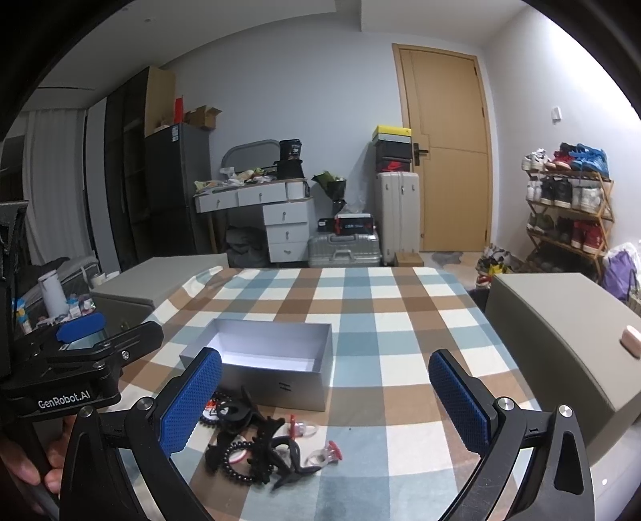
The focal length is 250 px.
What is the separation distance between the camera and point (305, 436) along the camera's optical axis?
0.735 feet

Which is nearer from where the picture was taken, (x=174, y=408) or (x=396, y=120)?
(x=174, y=408)

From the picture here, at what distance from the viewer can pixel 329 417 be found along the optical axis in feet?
0.813

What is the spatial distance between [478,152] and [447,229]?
2.859 feet

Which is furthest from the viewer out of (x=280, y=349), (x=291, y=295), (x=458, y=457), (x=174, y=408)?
(x=291, y=295)

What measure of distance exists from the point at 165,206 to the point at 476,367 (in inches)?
93.24

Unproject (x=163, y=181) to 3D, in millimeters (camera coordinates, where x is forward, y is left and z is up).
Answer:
(1709, 1444, 853)

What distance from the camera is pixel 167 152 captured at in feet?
5.256

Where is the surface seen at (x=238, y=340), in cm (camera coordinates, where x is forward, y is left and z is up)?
(35.2, 13.4, -9.5)

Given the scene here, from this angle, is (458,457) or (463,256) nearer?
(458,457)

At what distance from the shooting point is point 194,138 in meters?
1.741

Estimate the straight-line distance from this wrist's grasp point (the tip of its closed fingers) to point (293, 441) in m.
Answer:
0.132

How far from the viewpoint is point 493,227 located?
6.736 ft

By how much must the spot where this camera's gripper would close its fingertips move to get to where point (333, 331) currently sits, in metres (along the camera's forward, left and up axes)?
(0.284, -0.010, -0.054)

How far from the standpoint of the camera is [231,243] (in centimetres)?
202.1

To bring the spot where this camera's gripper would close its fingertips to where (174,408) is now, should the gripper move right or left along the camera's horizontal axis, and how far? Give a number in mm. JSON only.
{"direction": "left", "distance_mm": 52}

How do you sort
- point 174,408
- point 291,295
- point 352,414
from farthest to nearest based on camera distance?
point 291,295, point 352,414, point 174,408

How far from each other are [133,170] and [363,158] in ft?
7.611

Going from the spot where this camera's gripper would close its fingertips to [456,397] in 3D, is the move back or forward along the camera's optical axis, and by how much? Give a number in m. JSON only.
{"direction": "back", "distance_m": 0.053}

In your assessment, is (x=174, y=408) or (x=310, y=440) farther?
(x=310, y=440)

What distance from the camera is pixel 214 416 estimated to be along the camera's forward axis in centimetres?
23.9

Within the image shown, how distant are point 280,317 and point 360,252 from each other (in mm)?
1182

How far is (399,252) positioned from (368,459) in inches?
65.47

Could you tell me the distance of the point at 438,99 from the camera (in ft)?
5.541

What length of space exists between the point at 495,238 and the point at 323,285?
232.9cm

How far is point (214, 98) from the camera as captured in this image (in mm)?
1828

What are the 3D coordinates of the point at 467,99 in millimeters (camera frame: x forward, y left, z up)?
(1625, -1363, 1735)
